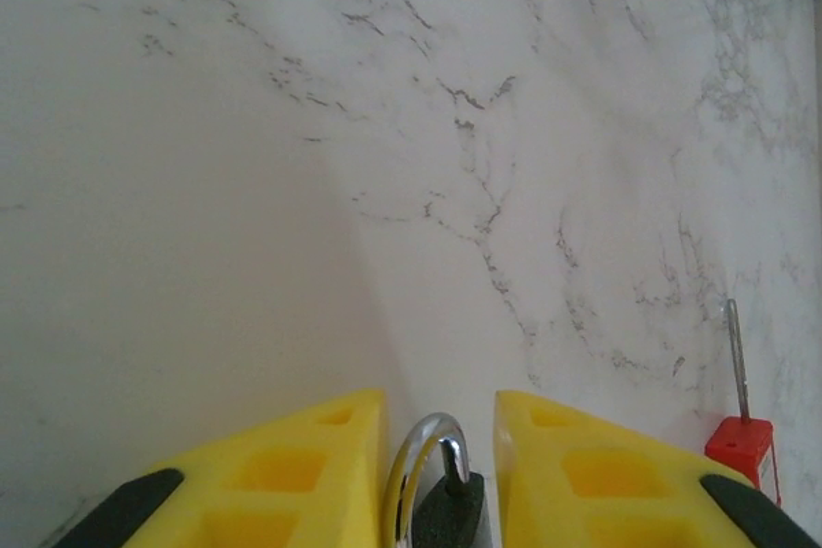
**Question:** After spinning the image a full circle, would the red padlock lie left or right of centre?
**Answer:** Right

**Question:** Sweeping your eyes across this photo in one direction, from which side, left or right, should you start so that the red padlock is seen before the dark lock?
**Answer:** Right

